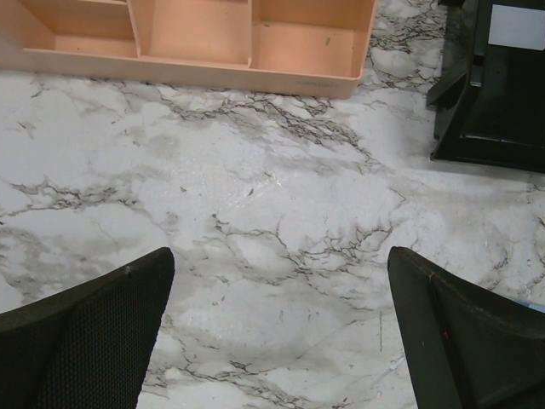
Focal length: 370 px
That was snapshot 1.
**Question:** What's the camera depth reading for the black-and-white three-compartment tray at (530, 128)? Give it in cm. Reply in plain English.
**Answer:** The depth at the black-and-white three-compartment tray at (530, 128) is 30.0cm.

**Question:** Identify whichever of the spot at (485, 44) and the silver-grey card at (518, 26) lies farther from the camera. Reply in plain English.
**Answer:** For the spot at (485, 44) versus the silver-grey card at (518, 26), the deeper object is the silver-grey card at (518, 26).

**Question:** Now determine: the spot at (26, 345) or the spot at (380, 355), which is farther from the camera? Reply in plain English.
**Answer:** When the spot at (26, 345) and the spot at (380, 355) are compared by camera distance, the farther is the spot at (380, 355).

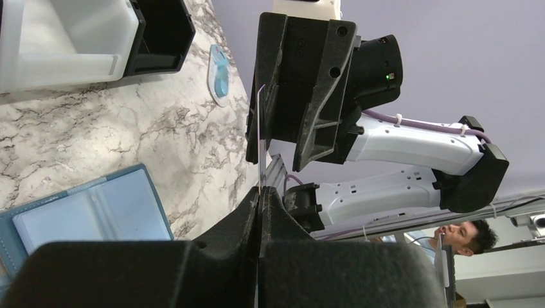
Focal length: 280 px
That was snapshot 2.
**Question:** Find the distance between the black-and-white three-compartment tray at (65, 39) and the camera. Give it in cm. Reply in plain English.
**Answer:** The black-and-white three-compartment tray at (65, 39) has a depth from the camera of 28.0cm.

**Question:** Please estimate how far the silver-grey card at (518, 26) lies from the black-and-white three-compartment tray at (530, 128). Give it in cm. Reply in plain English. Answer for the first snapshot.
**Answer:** The silver-grey card at (518, 26) and the black-and-white three-compartment tray at (530, 128) are 9.0cm apart.

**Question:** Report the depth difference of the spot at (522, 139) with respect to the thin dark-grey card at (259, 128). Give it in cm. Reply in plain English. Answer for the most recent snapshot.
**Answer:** The additional distance from the camera to the spot at (522, 139), beyond the thin dark-grey card at (259, 128), is 50.2cm.

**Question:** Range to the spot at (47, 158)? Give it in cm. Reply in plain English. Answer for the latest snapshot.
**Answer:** The z-distance from the camera to the spot at (47, 158) is 23.7cm.

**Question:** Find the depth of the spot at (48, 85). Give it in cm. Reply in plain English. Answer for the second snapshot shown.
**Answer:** Looking through the camera, the spot at (48, 85) is about 22.4cm away.

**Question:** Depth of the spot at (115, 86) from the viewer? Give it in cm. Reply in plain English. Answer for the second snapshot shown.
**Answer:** From the lens, the spot at (115, 86) is about 32.7cm away.

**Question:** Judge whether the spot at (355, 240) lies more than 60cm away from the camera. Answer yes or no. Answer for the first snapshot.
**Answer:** No

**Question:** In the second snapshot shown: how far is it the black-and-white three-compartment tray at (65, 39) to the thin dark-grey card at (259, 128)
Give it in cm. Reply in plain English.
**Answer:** Between the black-and-white three-compartment tray at (65, 39) and the thin dark-grey card at (259, 128), the distance is 25.4cm.

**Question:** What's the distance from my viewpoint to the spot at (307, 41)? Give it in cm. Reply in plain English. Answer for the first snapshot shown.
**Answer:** The spot at (307, 41) sits 31.0cm from the camera.

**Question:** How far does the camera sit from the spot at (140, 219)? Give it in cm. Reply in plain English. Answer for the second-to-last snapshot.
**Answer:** Measured from the camera, the spot at (140, 219) is 30.8cm away.

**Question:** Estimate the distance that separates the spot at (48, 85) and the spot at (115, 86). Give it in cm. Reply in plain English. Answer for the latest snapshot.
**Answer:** The distance of the spot at (48, 85) from the spot at (115, 86) is about 10.6cm.

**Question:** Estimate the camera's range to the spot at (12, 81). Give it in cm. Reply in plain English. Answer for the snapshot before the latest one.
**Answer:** Judging by eye, the spot at (12, 81) is 31.8cm from the camera.

